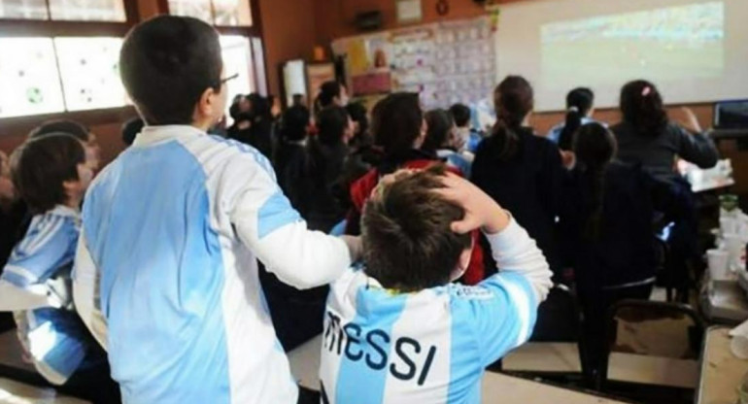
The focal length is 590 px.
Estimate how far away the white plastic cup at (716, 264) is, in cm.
184.3
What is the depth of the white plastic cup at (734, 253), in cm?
187.5
